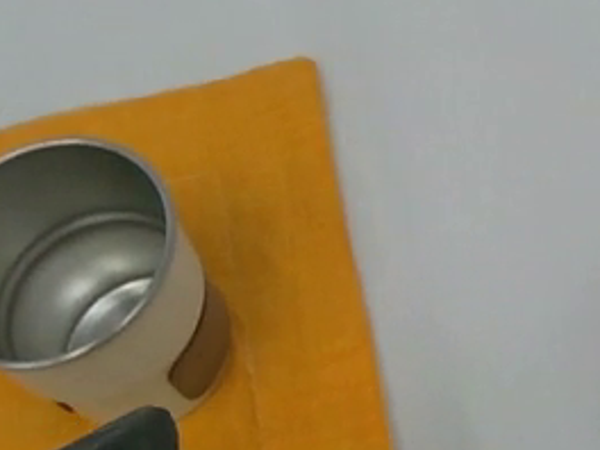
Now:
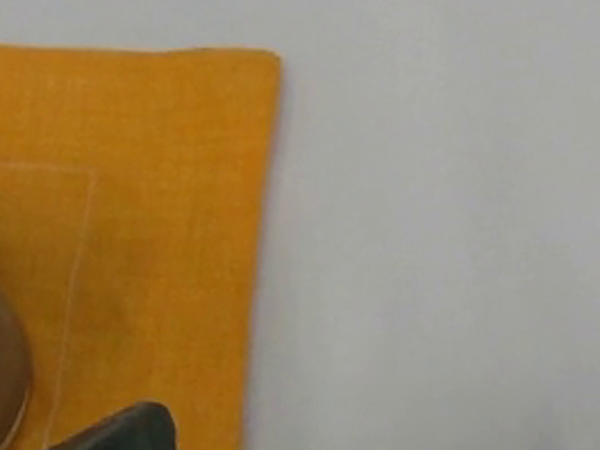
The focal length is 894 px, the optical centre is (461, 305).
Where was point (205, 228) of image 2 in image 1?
[302, 193]
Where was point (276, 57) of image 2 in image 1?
[311, 62]
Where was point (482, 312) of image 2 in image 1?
[499, 202]
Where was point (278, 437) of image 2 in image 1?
[390, 314]
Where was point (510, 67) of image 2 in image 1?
[476, 22]
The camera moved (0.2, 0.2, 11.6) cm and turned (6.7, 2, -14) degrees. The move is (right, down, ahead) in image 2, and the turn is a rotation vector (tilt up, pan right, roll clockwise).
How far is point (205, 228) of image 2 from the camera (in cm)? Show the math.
Match in image 1: (302, 193)
Lens distortion: small
Without the rotation = (302, 193) rotated by (-6.7, -2, 14) degrees = (291, 258)
Shift in x = 291 − 205 = 86 px
Pixels from centre = 291 − 461 = -170 px
Depth = (focal length × move right − pixels from centre × move ahead) / shift = (894 × 0.2 − (-170) × 11.6) / 86 = (178.8 − (-1972)) / 86 = 2150.8 / 86 = 25.0 cm
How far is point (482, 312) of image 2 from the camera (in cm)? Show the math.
Match in image 1: (499, 202)
Lens distortion: small
Without the rotation = (499, 202) rotated by (-6.7, -2, 14) degrees = (479, 314)
Shift in x = 479 − 482 = -3 px, too small to triangulate
Depth by eye ≈ 24.1 cm
